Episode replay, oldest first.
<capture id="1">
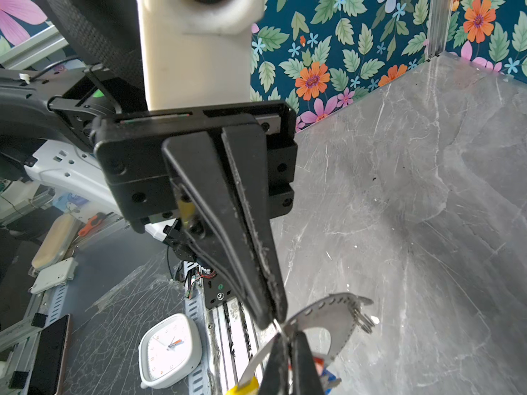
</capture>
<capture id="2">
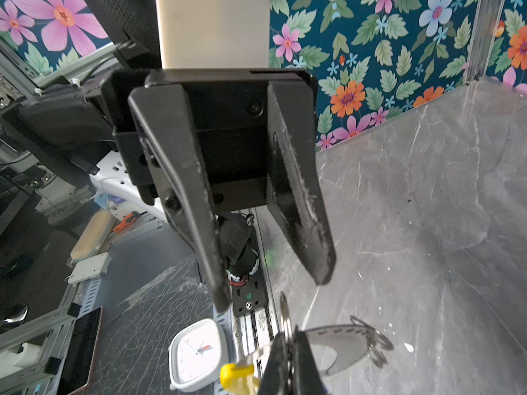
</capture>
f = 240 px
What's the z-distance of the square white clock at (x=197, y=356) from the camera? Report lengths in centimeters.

40.7

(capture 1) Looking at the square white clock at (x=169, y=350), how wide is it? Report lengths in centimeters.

10.4

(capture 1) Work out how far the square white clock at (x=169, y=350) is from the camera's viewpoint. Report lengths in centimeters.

40.1

